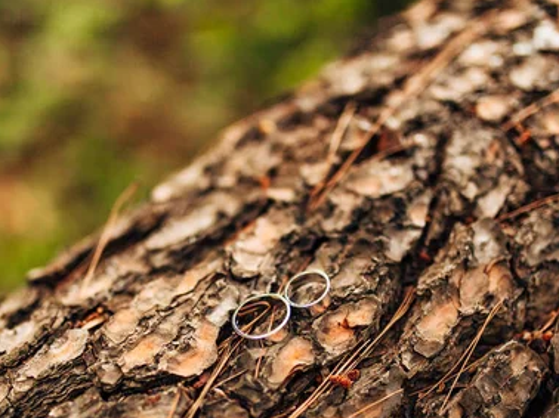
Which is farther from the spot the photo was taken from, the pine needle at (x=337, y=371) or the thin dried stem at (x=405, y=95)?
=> the thin dried stem
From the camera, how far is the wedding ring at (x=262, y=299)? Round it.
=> about 29 cm
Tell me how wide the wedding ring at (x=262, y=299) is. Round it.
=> about 2 cm
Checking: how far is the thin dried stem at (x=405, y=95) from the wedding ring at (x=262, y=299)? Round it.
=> about 12 cm
